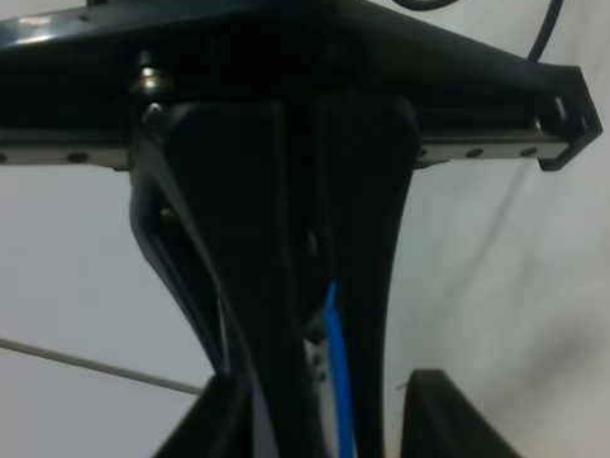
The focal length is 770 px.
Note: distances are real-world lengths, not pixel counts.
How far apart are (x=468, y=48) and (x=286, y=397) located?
91 millimetres

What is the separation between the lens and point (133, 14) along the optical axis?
0.147 m

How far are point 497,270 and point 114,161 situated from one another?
216 millimetres

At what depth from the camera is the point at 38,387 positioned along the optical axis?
0.488m

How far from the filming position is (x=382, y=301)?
15.0 centimetres

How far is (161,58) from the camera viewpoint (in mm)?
149

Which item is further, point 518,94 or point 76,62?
point 518,94

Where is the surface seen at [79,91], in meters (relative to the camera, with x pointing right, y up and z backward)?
(-0.044, 0.027, -0.151)

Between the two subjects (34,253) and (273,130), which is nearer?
(273,130)

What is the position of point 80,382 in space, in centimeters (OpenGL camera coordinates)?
(-14.6, -10.0, -50.0)

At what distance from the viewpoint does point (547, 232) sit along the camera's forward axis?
12.63 inches

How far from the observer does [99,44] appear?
0.145 meters

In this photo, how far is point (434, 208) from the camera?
0.402 metres

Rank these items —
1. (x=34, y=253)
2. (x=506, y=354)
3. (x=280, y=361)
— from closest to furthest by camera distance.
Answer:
(x=280, y=361) → (x=506, y=354) → (x=34, y=253)

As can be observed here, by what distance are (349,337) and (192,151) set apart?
4.5 cm

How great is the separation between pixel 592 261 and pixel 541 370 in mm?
46

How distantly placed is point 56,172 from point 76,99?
420 mm

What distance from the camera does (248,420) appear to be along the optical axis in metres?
0.112

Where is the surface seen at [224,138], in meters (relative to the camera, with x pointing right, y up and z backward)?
(-0.015, 0.017, -0.143)

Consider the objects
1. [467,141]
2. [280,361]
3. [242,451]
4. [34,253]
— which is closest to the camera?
[242,451]

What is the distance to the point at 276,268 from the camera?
0.143m

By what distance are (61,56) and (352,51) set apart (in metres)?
0.058
